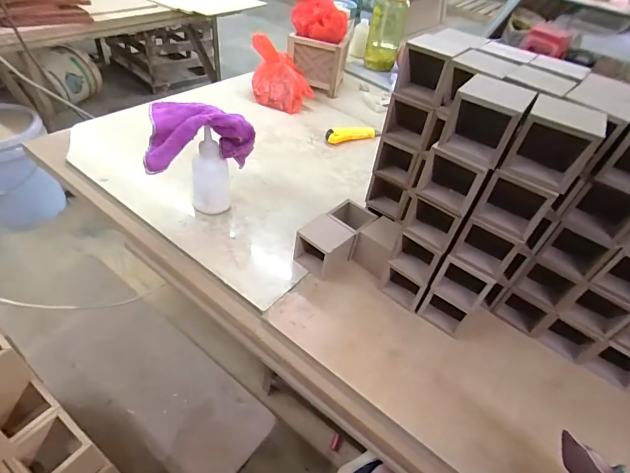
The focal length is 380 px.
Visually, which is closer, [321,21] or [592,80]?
[592,80]

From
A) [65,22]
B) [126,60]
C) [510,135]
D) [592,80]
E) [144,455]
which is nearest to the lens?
[510,135]

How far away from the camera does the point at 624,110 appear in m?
0.400

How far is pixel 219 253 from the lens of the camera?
0.569 metres

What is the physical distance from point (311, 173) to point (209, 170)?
0.227 meters

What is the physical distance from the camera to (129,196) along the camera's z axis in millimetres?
617

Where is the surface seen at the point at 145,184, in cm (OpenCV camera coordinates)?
(-29.3, -9.0, 64.8)

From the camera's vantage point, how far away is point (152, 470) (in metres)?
0.582

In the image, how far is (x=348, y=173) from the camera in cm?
78.3

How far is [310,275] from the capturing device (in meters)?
0.559

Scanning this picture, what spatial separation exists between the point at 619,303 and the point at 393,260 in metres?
0.266

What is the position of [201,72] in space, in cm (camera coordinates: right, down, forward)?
(-73.5, -106.6, 244.6)

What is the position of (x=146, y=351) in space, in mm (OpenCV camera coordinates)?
(-332, 226, 739)

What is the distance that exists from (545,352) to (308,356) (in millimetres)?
330

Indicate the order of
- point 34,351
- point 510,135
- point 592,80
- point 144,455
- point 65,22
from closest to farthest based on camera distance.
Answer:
point 510,135 → point 592,80 → point 144,455 → point 34,351 → point 65,22

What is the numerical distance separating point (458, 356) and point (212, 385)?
43.3 cm

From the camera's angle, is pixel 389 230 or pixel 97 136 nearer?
pixel 389 230

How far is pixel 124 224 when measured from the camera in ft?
1.942

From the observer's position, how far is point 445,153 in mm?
385

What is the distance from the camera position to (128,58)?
244.7 centimetres

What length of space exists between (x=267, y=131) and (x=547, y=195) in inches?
24.80

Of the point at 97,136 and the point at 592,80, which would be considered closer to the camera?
the point at 592,80

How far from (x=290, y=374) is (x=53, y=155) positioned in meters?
0.585
